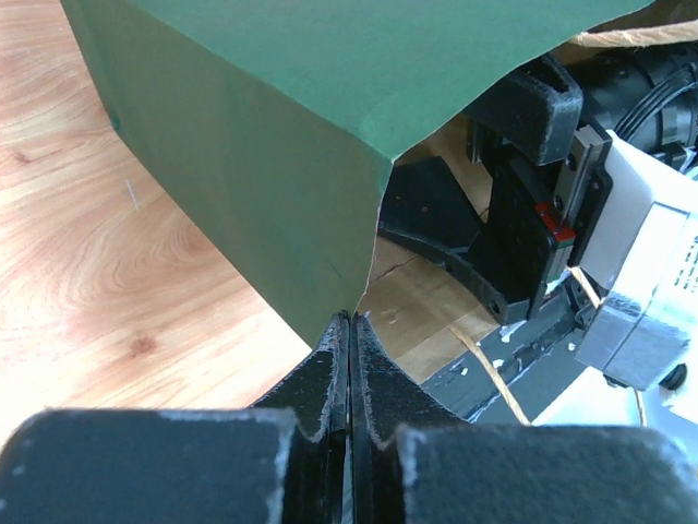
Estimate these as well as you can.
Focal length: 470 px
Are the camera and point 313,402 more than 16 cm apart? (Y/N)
N.
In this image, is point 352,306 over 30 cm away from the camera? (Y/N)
N.
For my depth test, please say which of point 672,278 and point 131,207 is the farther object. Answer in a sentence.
Point 131,207 is farther.
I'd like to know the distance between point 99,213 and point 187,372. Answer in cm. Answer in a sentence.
I get 12.5 cm.
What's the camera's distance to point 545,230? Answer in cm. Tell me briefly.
Depth: 18.2 cm.
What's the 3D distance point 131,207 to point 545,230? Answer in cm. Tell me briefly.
27.0 cm or so.
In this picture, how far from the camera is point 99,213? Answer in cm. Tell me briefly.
Roughly 31.7 cm.
